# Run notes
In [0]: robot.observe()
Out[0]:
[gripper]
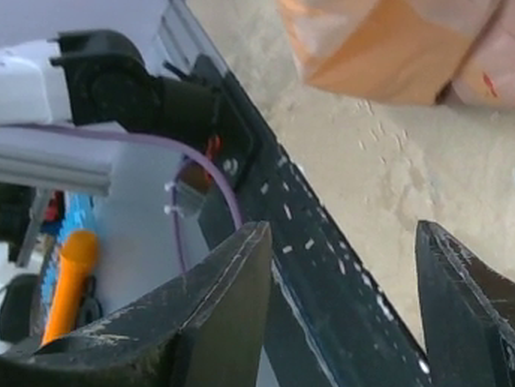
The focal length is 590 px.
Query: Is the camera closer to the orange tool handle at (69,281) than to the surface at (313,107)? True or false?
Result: False.
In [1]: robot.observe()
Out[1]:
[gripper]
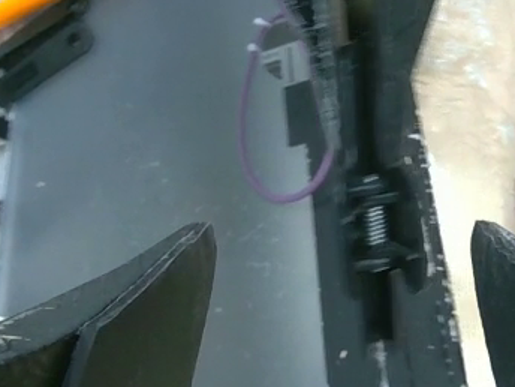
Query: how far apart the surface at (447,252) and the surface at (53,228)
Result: 0.437 m.
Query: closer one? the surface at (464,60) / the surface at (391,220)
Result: The surface at (391,220).
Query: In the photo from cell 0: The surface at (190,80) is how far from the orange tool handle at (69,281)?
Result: 0.381 m.
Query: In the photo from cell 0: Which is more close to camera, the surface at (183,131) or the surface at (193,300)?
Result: The surface at (193,300).
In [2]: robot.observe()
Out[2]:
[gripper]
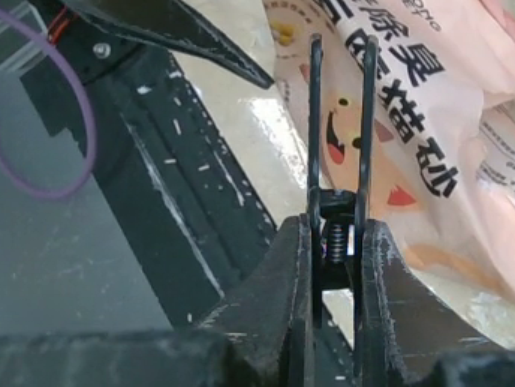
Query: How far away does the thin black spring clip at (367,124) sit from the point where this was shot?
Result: 0.148 m.
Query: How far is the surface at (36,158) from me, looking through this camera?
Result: 0.534 m.
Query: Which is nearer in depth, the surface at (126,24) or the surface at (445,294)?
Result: The surface at (126,24).
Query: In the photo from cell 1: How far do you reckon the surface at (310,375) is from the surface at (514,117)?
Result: 0.274 m.
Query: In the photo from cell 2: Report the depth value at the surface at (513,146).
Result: 0.325 m.
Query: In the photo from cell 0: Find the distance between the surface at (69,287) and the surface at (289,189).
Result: 0.517 m.
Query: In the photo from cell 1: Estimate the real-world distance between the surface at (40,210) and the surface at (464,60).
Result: 0.495 m.
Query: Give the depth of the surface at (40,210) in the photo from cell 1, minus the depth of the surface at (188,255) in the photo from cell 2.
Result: 0.234 m.
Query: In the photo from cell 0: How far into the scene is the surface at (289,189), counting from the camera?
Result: 0.451 m.
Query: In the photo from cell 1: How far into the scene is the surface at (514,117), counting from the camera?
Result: 0.470 m.
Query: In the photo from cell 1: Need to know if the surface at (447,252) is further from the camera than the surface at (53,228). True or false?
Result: False.
